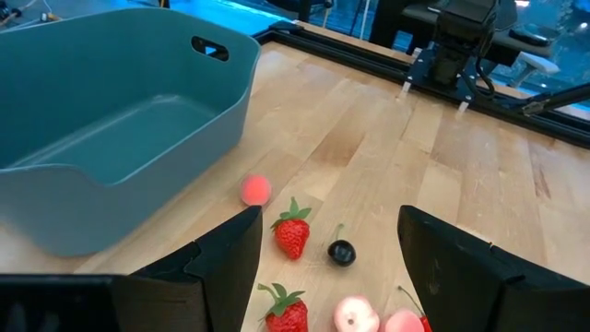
Question: Could you tell me whether the dark cherry would fit into a gap 1 cm wide?
1. No
2. Yes
Answer: 1.

Question: What's the range from the camera to the pink ball seen at (256, 189)?
1. 30.4 cm
2. 17.9 cm
Answer: 1.

Question: From this vantage point, how far off is the dark cherry?
1. 58.8 cm
2. 26.6 cm
3. 39.6 cm
Answer: 2.

